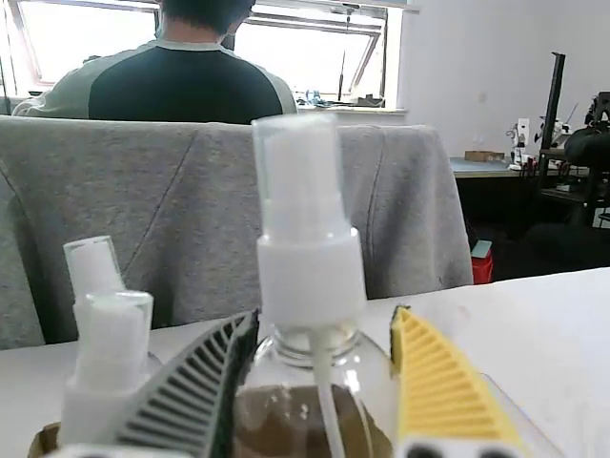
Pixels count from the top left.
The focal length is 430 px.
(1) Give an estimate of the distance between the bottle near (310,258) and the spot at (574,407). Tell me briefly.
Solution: My estimate is 0.309 m.
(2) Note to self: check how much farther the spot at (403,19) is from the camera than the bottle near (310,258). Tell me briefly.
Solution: About 2.127 m.
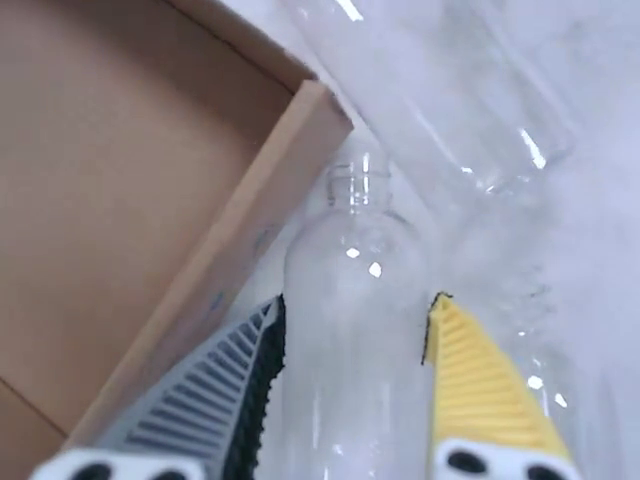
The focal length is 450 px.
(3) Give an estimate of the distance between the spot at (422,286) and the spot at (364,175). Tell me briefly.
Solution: My estimate is 0.042 m.
